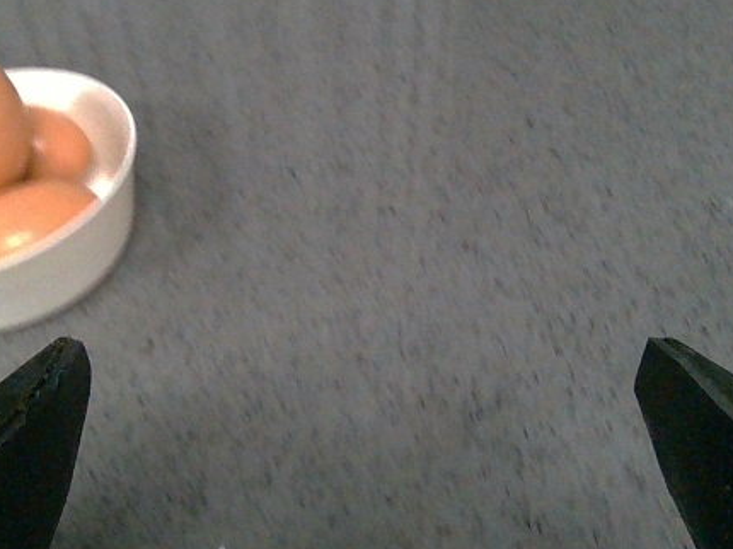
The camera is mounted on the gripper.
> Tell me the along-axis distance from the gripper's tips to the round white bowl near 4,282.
3.9 inches.
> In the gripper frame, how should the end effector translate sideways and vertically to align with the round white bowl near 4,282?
Left 4.0 inches, then down 2.4 inches.
